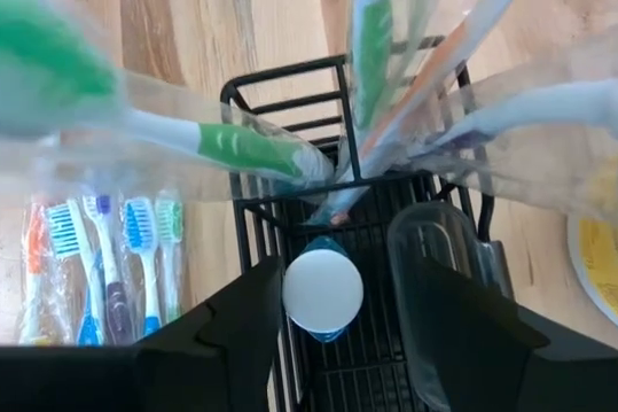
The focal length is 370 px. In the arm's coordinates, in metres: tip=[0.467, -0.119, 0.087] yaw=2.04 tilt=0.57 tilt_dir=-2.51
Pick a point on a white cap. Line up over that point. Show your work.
White cap: pixel (322, 289)
Where the gripper would land: (349, 270)
Error right in the image ≈ -0.007 m
Error up in the image ≈ -0.004 m
Image right, in the arm's axes = (cos(yaw), sin(yaw)) = (cos(2.04), sin(2.04)) = (-0.452, 0.892)
Image up, in the arm's axes = (-sin(yaw), cos(yaw)) = (-0.892, -0.452)
Move = error right × image right + error up × image up = -0.007 × (-0.452, 0.892) + (-0.004) × (-0.892, -0.452) = (0.007, -0.004) m
Goal = tip + move = (0.467, -0.119) + (0.007, -0.004) = (0.474, -0.123) m
Length of the move = √(0.007² + (-0.004)²) = 0.008 m
Lined up to begin with (within 0.02 m)? 0.008 < 0.02, so yes
